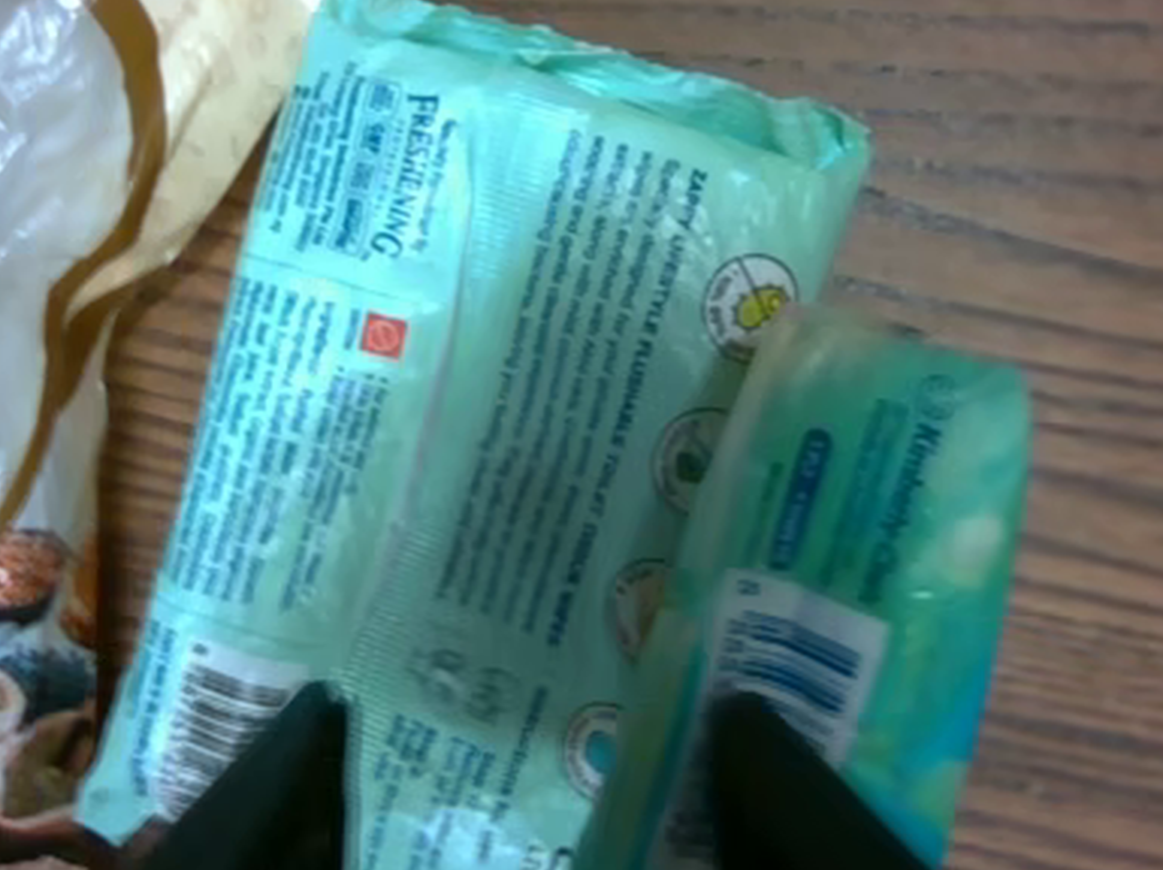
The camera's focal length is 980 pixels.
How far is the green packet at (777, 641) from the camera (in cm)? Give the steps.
Physical size ≈ 3.0 cm
Endpoints: (666, 606), (980, 707)
Apparent size = √((980 − 666)² + (707 − 606)²) = 330 px
Distance = focal length × physical size / apparent size = 980 × 3.0 / 330 = 8.9 cm
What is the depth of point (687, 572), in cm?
9.8
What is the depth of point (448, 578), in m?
0.124
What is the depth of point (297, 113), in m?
0.126
